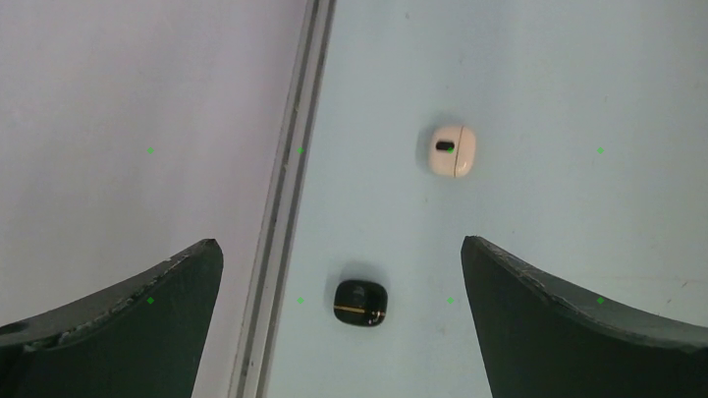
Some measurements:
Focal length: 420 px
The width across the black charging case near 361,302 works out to 2 in.
